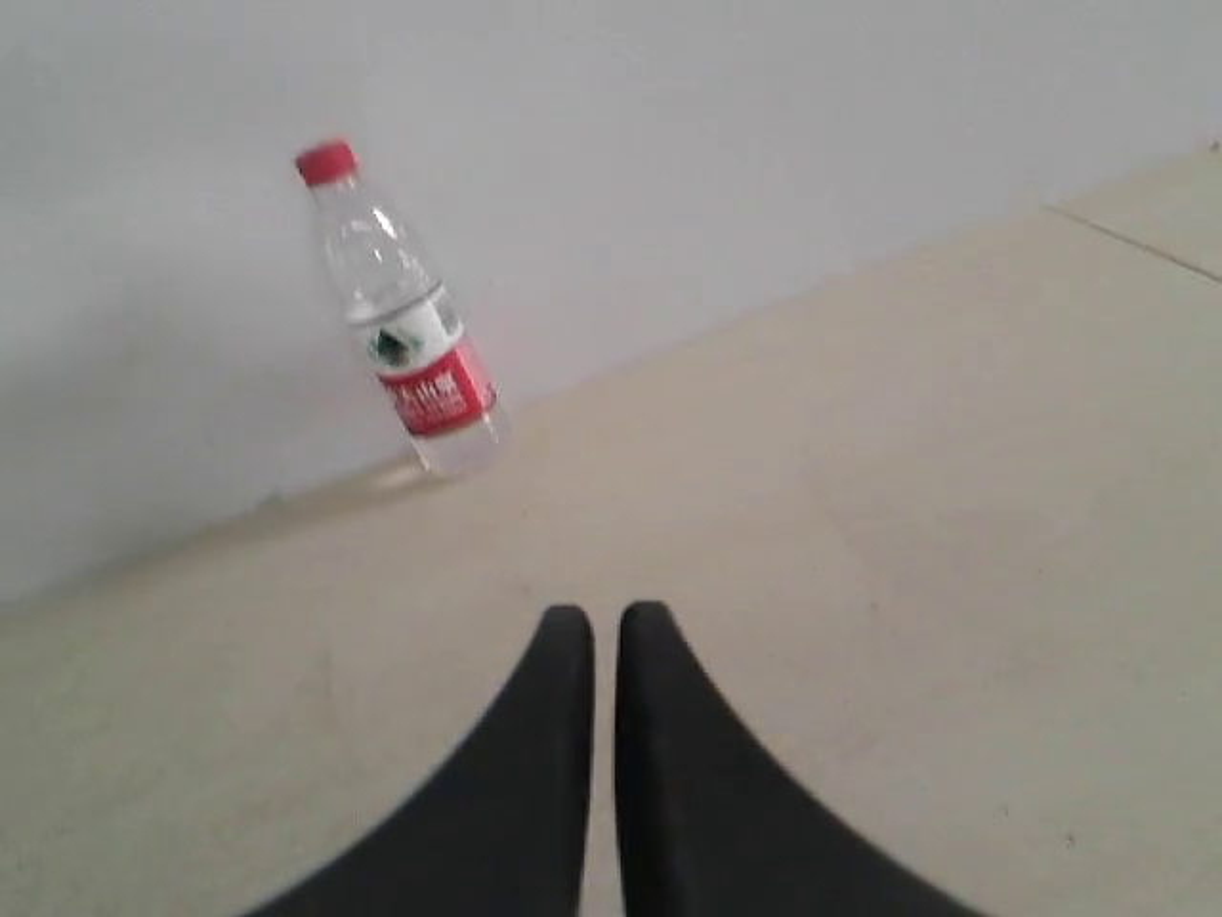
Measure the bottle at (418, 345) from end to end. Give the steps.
Actual span ≈ 22.1 cm
Edge pixels: (311, 147), (483, 465)
Span in the image = √((483 - 311)² + (465 - 147)²) = 362 px
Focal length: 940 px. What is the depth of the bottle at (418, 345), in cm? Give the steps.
Depth = focal length · actual span / span in the image = 940 · 22.1 / 362 = 57.4 cm
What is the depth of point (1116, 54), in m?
0.622
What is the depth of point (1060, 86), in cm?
62.8
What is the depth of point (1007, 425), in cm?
47.3
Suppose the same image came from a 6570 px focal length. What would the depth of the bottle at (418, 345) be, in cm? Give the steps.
Depth = focal length · actual span / span in the image = 6570 · 22.1 / 362 = 401.1 cm
